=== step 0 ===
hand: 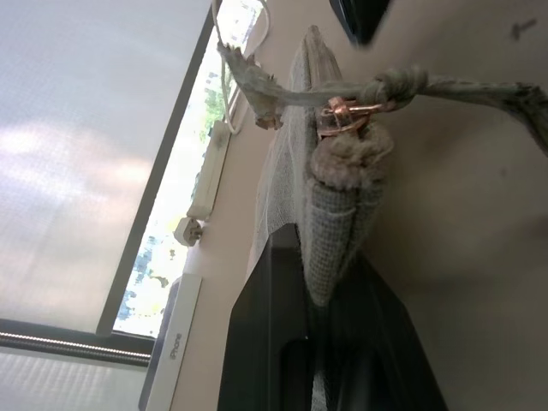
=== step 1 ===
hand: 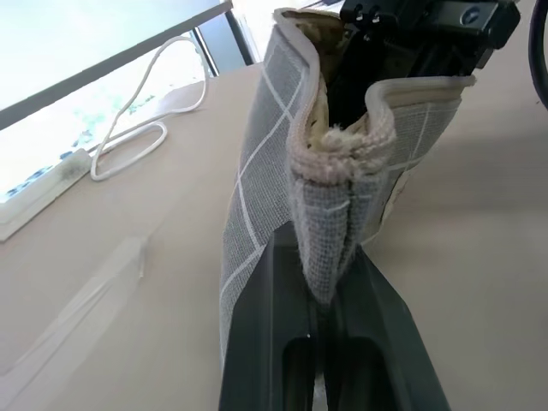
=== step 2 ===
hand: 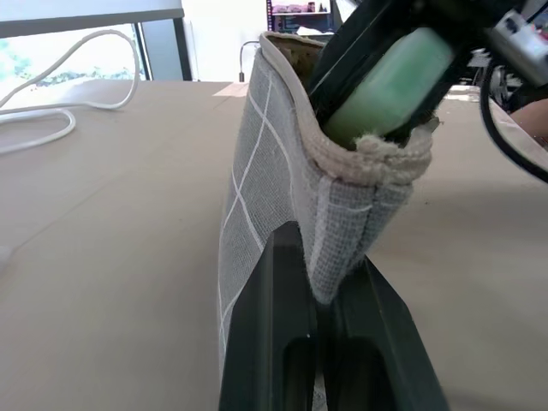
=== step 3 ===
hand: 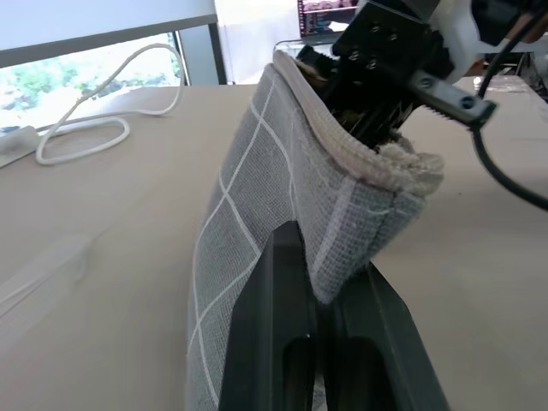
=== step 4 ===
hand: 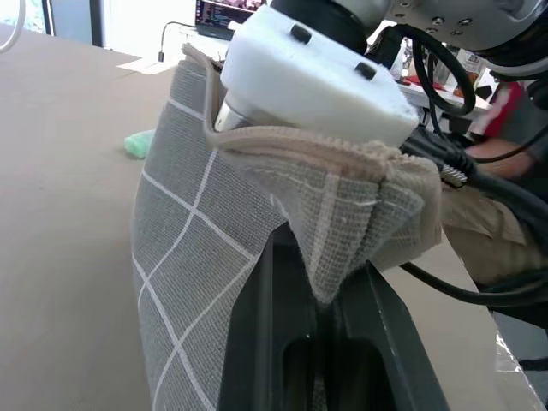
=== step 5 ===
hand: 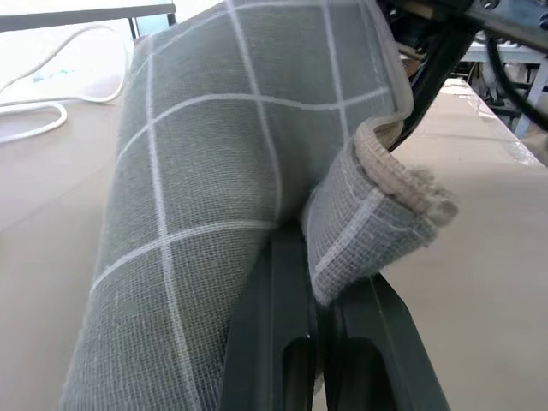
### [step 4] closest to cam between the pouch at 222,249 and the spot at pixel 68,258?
pouch at 222,249

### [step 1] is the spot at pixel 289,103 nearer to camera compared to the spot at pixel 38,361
Yes.

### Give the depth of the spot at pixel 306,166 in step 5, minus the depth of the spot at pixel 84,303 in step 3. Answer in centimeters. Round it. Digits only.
-11

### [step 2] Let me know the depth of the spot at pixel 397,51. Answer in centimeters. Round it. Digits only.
7

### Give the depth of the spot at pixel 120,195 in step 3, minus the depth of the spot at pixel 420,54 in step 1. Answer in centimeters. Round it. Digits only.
20

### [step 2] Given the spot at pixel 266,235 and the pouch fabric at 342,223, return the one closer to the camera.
pouch fabric at 342,223

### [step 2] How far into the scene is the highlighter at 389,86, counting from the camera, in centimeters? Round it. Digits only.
8

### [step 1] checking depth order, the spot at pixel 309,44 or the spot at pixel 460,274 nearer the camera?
spot at pixel 309,44

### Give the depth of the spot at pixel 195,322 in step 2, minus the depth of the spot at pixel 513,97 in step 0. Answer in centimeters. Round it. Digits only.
9

